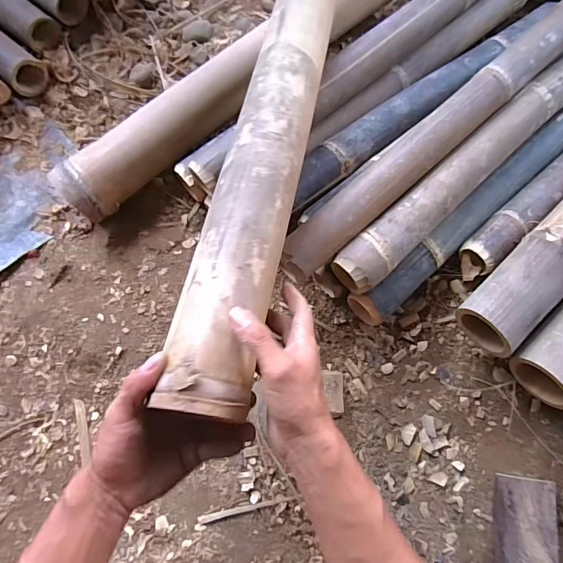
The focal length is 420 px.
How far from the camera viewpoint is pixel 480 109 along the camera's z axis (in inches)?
20.65

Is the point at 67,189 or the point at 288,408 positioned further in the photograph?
the point at 67,189

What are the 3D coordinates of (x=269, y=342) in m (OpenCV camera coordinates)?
(-0.007, 0.047, 0.327)

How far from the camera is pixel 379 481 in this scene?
540 millimetres

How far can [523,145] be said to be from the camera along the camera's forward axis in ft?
1.875

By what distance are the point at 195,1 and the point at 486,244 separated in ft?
2.131

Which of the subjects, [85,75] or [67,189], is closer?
[67,189]

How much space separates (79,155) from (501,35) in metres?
0.685

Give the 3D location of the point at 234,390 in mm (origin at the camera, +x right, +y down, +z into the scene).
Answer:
(-35, 87, 339)

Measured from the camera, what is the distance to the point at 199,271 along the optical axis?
1.245ft

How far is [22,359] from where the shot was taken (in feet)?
2.029

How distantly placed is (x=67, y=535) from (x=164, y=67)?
66.4 cm

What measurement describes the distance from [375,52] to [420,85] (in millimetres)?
89

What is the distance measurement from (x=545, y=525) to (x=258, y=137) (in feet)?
1.773

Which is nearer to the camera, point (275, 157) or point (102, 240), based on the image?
point (275, 157)

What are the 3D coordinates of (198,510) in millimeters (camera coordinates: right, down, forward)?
(-100, 289, 546)

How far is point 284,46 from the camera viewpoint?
0.481 metres

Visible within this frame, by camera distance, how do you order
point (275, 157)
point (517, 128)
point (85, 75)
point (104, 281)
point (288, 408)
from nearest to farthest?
1. point (288, 408)
2. point (275, 157)
3. point (517, 128)
4. point (104, 281)
5. point (85, 75)

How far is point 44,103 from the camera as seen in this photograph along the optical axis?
72.1 centimetres

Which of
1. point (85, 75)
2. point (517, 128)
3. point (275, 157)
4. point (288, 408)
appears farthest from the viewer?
point (85, 75)

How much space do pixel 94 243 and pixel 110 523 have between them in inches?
15.98

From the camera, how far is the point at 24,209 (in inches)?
25.95

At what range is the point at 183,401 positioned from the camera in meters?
0.324
